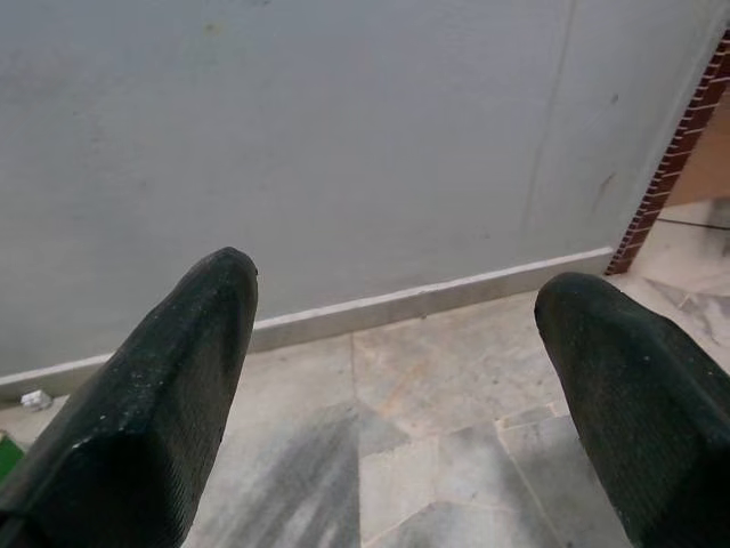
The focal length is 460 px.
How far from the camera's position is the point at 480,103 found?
78.2 cm

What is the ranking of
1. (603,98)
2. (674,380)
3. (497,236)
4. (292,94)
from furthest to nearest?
(497,236)
(603,98)
(292,94)
(674,380)

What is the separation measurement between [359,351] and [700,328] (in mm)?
789

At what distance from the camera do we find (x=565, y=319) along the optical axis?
0.091 m

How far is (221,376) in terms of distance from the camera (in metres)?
0.079

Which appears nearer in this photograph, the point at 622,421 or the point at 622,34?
the point at 622,421

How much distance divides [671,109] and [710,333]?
520 millimetres

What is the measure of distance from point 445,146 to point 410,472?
1.948ft

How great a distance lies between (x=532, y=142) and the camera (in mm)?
860

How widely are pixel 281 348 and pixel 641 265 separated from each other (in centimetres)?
95.1

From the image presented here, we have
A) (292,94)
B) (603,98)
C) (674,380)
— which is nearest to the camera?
(674,380)

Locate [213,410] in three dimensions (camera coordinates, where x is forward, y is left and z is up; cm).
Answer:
(7.6, 2.5, -2.3)

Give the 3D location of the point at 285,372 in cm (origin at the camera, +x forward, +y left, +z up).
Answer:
(100.3, 17.2, -22.1)

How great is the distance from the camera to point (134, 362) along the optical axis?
0.062 meters

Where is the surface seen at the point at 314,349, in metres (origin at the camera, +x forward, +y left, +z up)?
(1.042, 0.114, -0.178)

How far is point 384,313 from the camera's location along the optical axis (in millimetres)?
1064

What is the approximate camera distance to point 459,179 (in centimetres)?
87.3

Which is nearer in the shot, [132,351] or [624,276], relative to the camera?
[132,351]

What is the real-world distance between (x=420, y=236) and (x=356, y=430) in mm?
406

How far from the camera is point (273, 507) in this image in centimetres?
81.8

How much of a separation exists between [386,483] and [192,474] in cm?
85.0

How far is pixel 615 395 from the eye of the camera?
0.241ft

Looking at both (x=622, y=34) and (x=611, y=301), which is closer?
(x=611, y=301)
